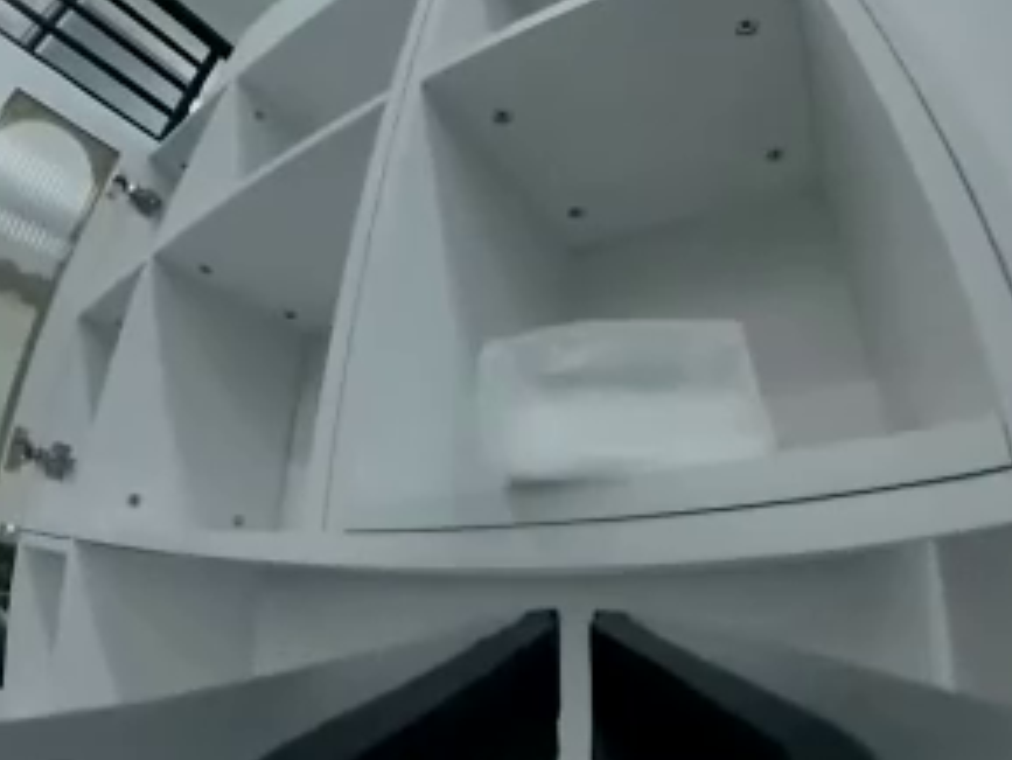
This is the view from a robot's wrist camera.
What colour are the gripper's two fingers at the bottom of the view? The gripper's fingers are black.
How long is the tissue pack located at (621,408), measured along its longest visible side, in metres? Tell me briefly. It measures roughly 0.108 m.
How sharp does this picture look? Soft and somewhat blurry
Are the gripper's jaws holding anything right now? No, there is nothing between the jaws.
